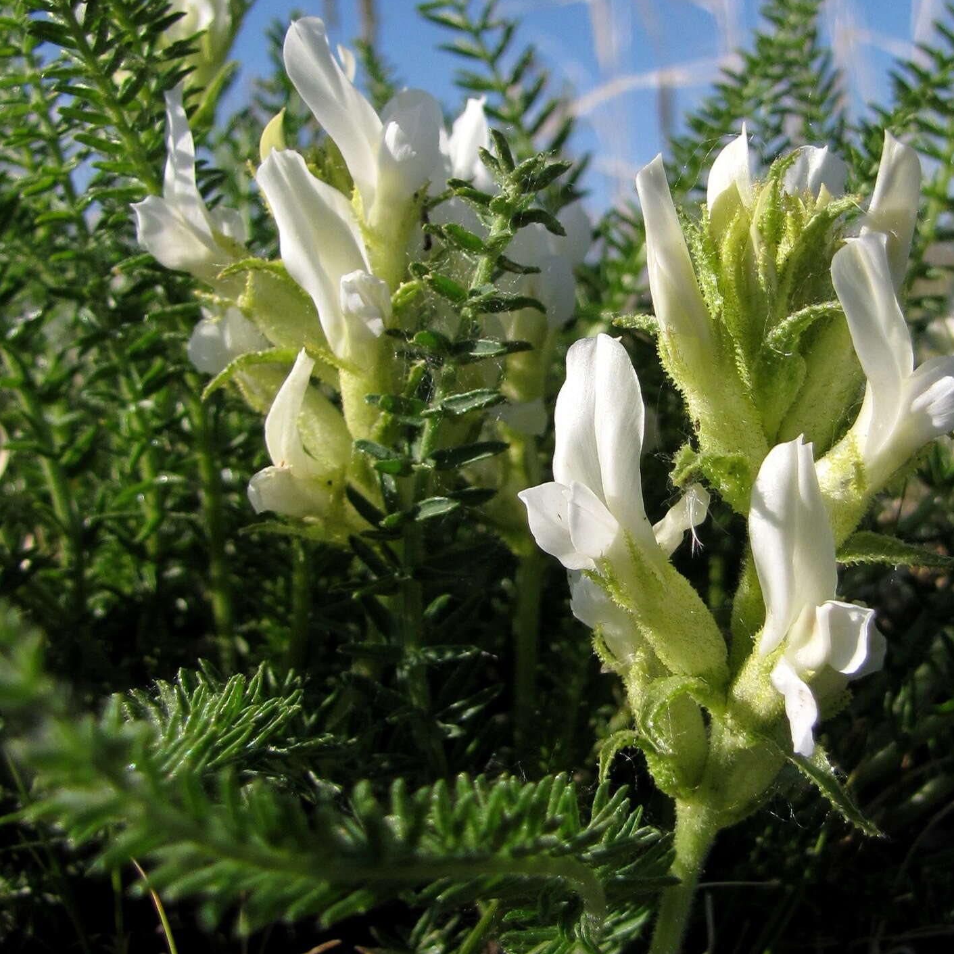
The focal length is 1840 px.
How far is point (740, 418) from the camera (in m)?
0.13
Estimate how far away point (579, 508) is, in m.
0.13
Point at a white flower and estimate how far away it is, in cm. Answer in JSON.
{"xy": [803, 591], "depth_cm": 12.4}
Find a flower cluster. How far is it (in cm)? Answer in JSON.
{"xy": [766, 452], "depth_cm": 13.3}
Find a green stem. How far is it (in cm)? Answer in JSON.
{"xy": [213, 526], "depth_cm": 16.8}
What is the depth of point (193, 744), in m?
0.12
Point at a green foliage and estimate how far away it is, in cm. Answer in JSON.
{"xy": [293, 833], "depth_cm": 10.1}
